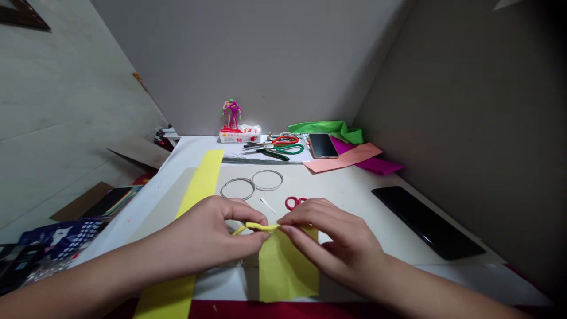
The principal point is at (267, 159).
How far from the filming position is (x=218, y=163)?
44.3 centimetres

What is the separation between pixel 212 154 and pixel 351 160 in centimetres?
46.4

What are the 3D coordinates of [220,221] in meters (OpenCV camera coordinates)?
(-0.045, 0.079, 0.132)

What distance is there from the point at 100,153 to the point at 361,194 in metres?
1.814

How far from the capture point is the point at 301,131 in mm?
604

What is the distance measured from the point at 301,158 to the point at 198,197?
33.2 centimetres

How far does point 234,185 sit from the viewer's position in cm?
34.6

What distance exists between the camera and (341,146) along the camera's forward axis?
492 millimetres

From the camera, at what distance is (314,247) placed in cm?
13.5

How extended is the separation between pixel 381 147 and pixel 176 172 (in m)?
0.643

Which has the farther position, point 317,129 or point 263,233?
point 317,129

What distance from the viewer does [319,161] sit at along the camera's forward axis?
1.427ft

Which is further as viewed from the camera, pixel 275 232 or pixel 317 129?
pixel 317 129

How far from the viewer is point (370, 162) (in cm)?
40.7

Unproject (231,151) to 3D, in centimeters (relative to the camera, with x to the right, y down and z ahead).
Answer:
(-13.4, -4.1, 51.6)

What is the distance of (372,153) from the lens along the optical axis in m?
0.434

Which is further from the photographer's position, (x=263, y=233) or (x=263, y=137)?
(x=263, y=137)

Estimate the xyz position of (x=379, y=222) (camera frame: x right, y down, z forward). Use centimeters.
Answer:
(21.5, 15.9, 26.3)

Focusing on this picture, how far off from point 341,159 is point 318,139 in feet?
1.284

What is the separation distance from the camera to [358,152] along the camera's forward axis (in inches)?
17.67

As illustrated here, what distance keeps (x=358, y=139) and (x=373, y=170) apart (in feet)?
0.570
